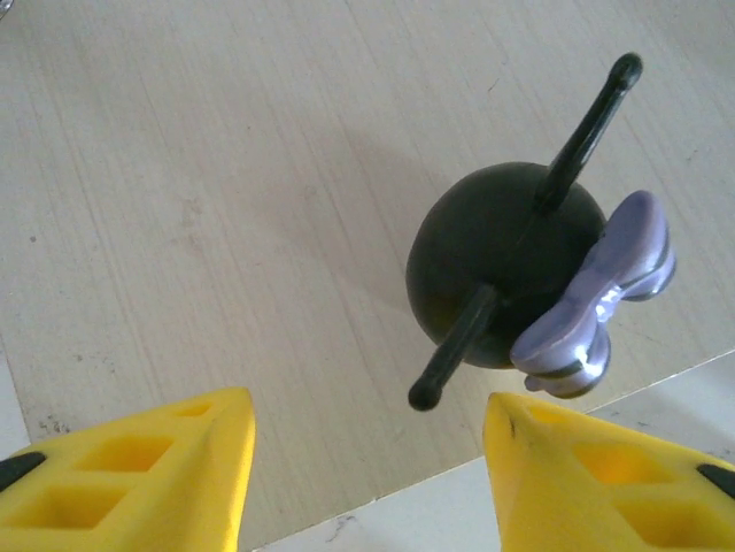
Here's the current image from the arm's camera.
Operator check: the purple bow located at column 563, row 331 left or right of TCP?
right

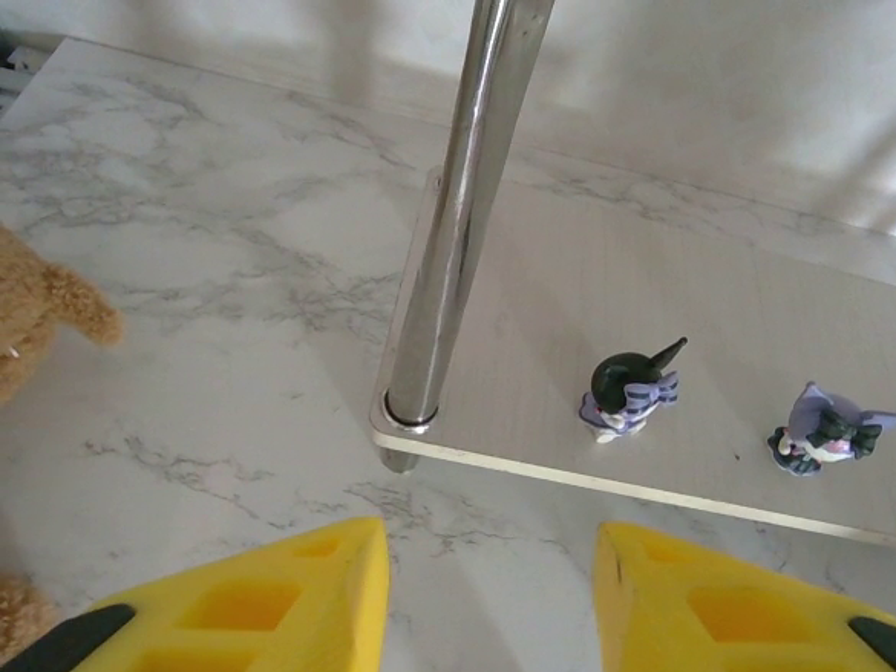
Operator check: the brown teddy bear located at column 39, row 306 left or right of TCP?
left

